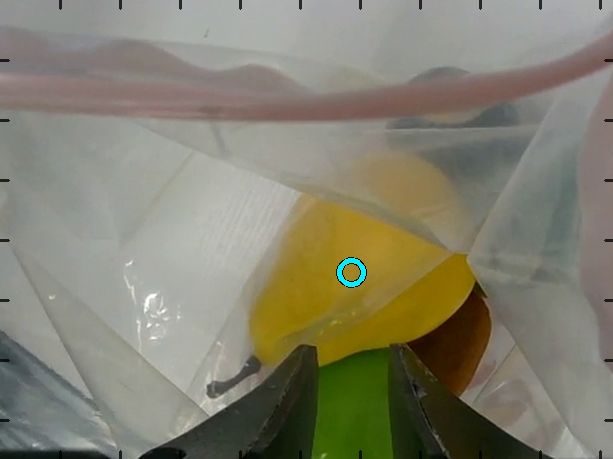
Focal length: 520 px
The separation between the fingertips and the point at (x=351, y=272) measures sixty-two millimetres.
